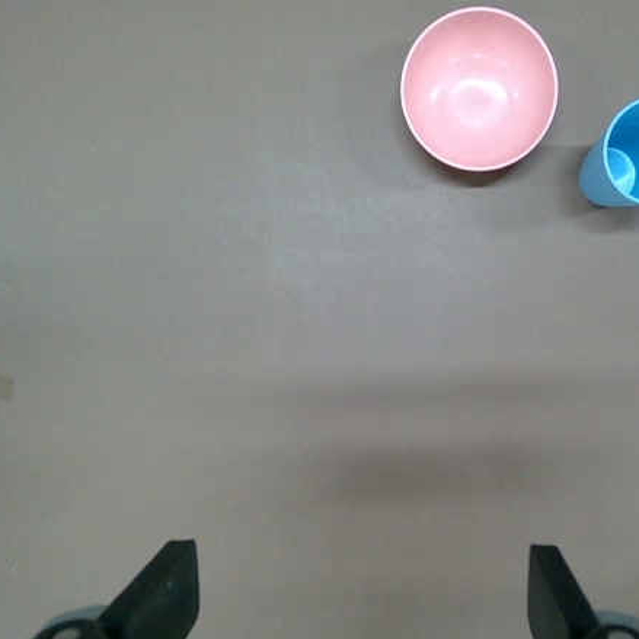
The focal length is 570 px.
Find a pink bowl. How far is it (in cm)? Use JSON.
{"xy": [481, 72], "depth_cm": 51.3}
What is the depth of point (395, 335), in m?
0.56
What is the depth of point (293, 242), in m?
0.55
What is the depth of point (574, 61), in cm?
53.3
